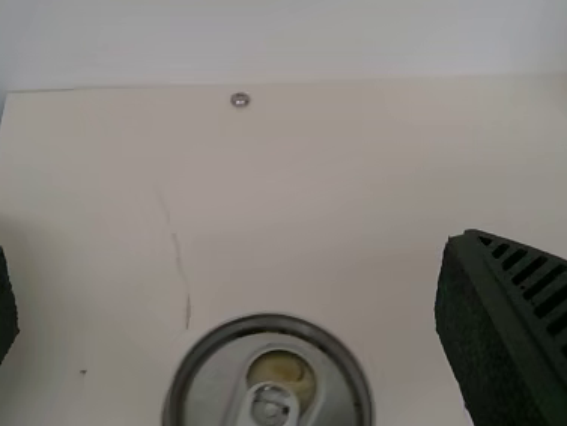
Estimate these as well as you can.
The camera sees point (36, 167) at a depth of 0.380m.
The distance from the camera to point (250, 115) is 0.421m.
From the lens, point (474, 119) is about 0.436m away.
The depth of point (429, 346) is 0.331m.
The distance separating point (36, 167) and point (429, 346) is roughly 0.269m.
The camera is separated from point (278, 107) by 0.428m.
